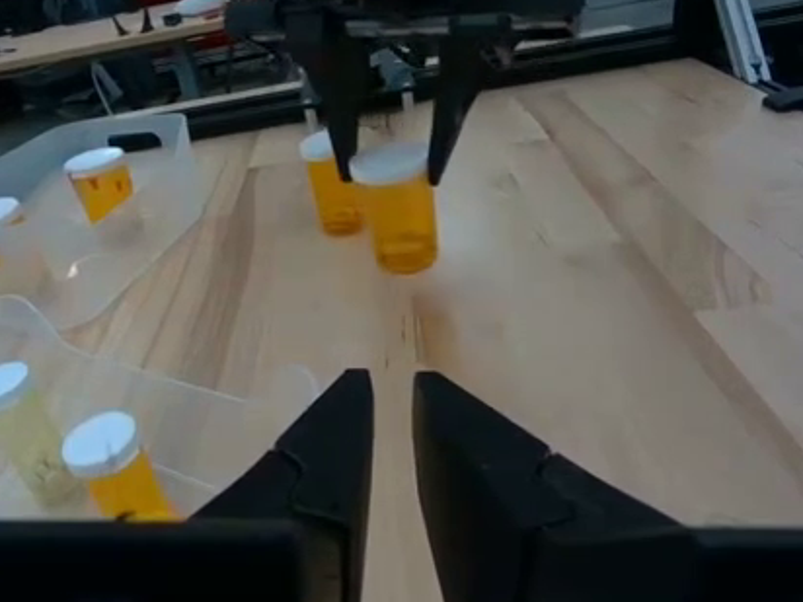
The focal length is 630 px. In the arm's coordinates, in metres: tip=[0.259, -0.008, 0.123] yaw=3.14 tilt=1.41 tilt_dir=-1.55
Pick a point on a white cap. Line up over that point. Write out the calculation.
White cap: pixel (102, 445)
Where the gripper would land: below the picture
Gap right in the picture ≈ -0.107 m
Gap up in the picture ≈ 0.081 m
Picture right, in the arm's axes = (cos(yaw), sin(yaw)) = (cos(3.14), sin(3.14)) = (-1.000, 0.002)
Picture up, in the arm's axes = (-sin(yaw), cos(yaw)) = (-0.002, -1.000)
Move = gap right × picture right + gap up × picture up = -0.107 × (-1.000, 0.002) + 0.081 × (-0.002, -1.000) = (0.107, -0.081) m
Target = tip + move = (0.259, -0.008) + (0.107, -0.081) = (0.366, -0.089) m
Length of the move = √(0.107² + (-0.081)²) = 0.134 m
Already lined up (within 0.02 m)? 0.134 ≥ 0.02, so no
